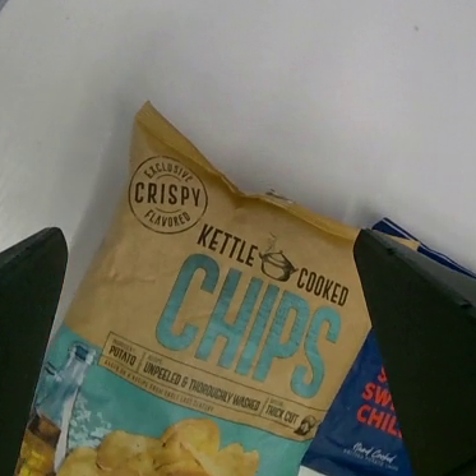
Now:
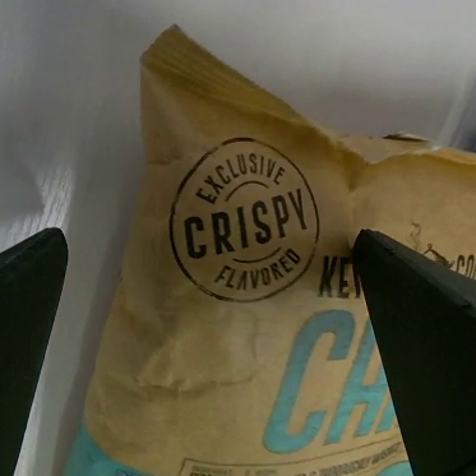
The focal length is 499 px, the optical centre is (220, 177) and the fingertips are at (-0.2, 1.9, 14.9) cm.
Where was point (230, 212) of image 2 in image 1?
[158, 184]
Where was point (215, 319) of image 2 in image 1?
[141, 238]
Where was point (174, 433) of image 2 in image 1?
[108, 310]
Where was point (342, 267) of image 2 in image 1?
[215, 233]
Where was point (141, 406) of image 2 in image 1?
[94, 290]
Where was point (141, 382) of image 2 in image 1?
[98, 275]
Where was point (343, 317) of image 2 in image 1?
[212, 263]
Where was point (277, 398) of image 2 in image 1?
[167, 302]
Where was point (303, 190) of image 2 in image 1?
[201, 190]
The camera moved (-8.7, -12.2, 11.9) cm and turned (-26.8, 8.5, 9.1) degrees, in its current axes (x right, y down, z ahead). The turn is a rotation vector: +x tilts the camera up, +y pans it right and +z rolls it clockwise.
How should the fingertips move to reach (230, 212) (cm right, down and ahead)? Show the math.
In image 1: (158, 184)
Lens distortion: small
With the camera's turn undone = (158, 184) rotated by (26.8, -8.5, -9.1) degrees = (50, -51)
Parallax in y = -51 − 212 = -263 px
Pixels from centre = -51 − 177 = -228 px
Depth = (focal length × move down − pixels from centre × move ahead) ÷ parallax = (499 × (-12.2) − (-228) × 11.9) ÷ (-263) = (-6087.8 − (-2713.2)) ÷ (-263) = -3374.6 ÷ (-263) = 12.8 cm
Right of the camera = (x − centre x) × depth ÷ focal length = (230 − 220) × 12.8 ÷ 499 = 0.3 cm
Down from the camera = (y − centre y) × depth ÷ focal length = (212 − 177) × 12.8 ÷ 499 = 0.9 cm
Offset = (right, down, depth) − fingertips = (0.3, 0.9, 12.8) − (-0.2, 1.9, 14.9) = (0.5, -1.0, -2.1) cm
Between the fingers? no
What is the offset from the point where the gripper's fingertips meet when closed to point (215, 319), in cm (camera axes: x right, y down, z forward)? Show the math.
In image 1: (141, 238)
Lens distortion: small
With the camera's turn undone = (141, 238) rotated by (26.8, -8.5, -9.1) degrees = (48, 15)
Parallax in y = 15 − 319 = -304 px
Pixels from centre = 15 − 177 = -162 px
Depth = (focal length × move down − pixels from centre × move ahead) ÷ parallax = (499 × (-12.2) − (-162) × 11.9) ÷ (-304) = (-6087.8 − (-1927.8)) ÷ (-304) = -4160 ÷ (-304) = 13.7 cm
Right of the camera = (x − centre x) × depth ÷ focal length = (215 − 220) × 13.7 ÷ 499 = -0.1 cm
Down from the camera = (y − centre y) × depth ÷ focal length = (319 − 177) × 13.7 ÷ 499 = 3.9 cm
Offset = (right, down, depth) − fingertips = (-0.1, 3.9, 13.7) − (-0.2, 1.9, 14.9) = (0.1, 2.0, -1.2) cm
Between the fingers? yes
